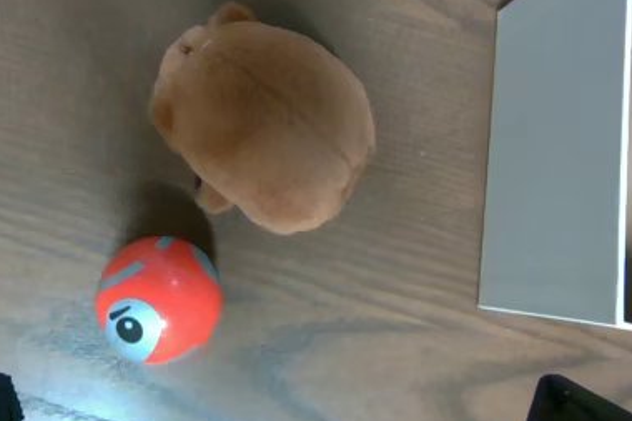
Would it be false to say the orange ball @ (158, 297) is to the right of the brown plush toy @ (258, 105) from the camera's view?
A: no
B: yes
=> B
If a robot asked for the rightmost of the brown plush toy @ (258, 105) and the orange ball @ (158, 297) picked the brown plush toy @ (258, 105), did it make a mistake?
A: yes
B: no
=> B
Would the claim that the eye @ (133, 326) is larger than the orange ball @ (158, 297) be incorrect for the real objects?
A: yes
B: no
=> A
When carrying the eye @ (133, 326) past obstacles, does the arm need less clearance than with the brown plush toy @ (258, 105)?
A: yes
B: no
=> A
